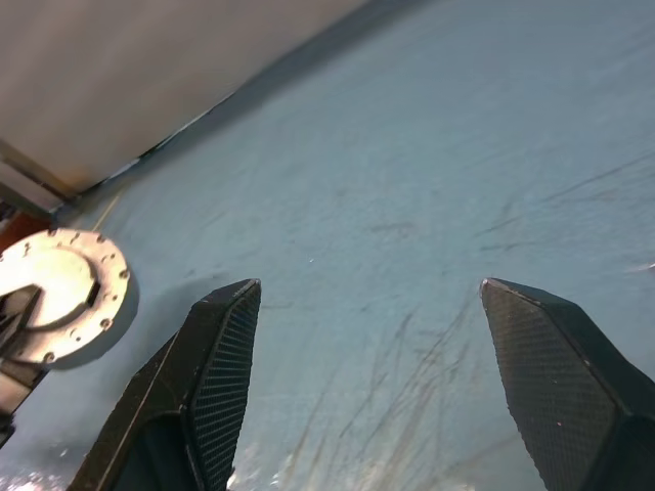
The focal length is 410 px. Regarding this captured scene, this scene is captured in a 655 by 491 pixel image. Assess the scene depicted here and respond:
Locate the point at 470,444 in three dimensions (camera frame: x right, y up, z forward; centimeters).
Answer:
(4.8, -6.5, 13.3)

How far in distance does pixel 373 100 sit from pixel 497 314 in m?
0.270

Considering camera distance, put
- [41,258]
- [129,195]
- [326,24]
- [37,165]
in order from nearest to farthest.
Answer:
1. [41,258]
2. [326,24]
3. [129,195]
4. [37,165]

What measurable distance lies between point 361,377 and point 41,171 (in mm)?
847

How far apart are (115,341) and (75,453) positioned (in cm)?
11.4

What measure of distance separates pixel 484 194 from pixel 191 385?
0.565 ft

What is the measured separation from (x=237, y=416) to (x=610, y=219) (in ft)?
0.492

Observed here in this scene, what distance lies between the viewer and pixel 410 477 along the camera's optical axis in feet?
0.456

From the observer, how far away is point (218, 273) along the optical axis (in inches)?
12.13

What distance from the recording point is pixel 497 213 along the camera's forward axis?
0.186m

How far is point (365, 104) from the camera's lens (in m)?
0.334

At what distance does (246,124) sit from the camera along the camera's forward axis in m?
0.493

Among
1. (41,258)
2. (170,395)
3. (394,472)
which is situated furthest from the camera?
(41,258)

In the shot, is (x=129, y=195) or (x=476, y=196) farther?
(x=129, y=195)

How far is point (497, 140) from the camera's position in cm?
21.3

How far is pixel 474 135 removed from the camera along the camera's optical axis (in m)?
0.227

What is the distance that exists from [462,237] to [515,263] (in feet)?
0.099

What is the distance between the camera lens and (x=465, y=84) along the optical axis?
0.865ft

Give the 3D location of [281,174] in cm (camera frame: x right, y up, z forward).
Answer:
(-3.7, 6.3, 34.9)

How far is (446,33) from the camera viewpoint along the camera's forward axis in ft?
1.061

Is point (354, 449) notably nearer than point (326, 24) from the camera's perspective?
Yes

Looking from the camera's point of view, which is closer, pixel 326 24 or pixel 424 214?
pixel 424 214

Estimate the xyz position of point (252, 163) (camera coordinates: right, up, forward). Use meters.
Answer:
(-0.073, 0.085, 0.407)
